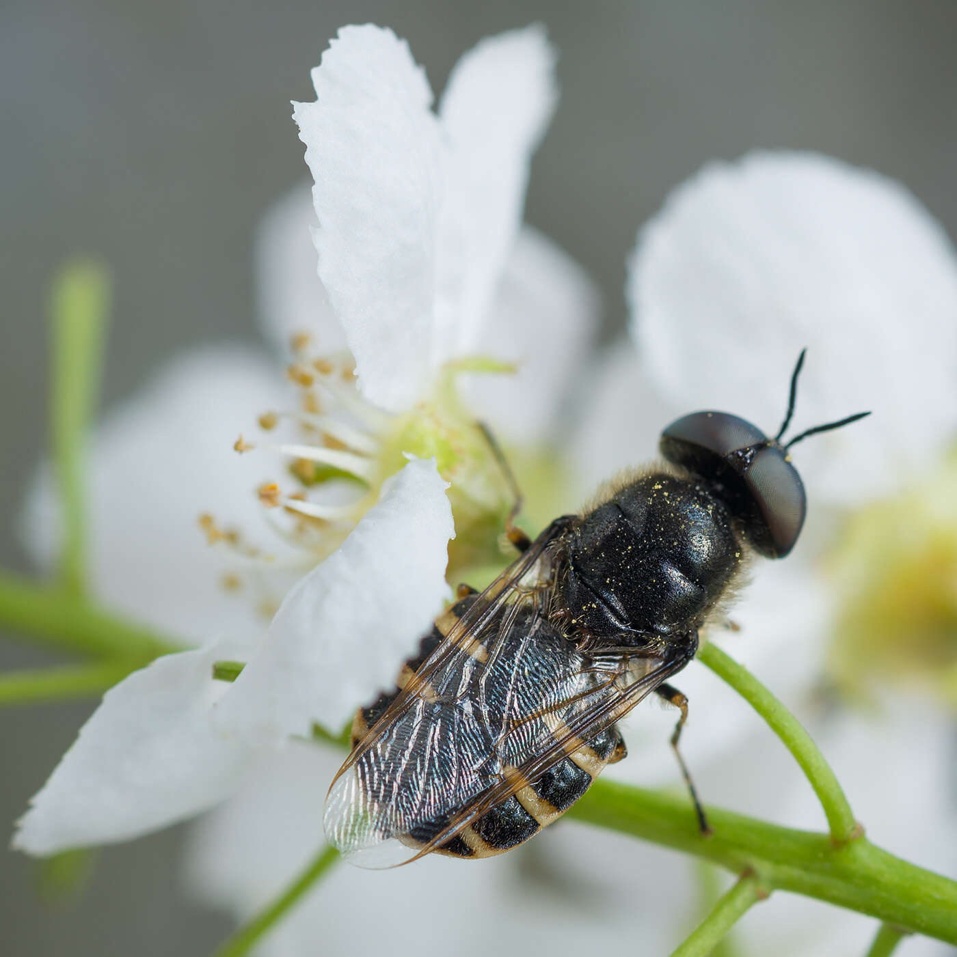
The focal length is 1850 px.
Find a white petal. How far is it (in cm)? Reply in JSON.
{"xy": [376, 204], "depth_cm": 3.0}
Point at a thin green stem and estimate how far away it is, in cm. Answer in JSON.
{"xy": [75, 399], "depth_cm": 4.1}
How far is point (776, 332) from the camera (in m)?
0.040
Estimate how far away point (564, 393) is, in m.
0.052
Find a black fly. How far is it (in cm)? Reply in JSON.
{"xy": [566, 651], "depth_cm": 3.1}
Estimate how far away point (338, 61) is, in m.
0.030
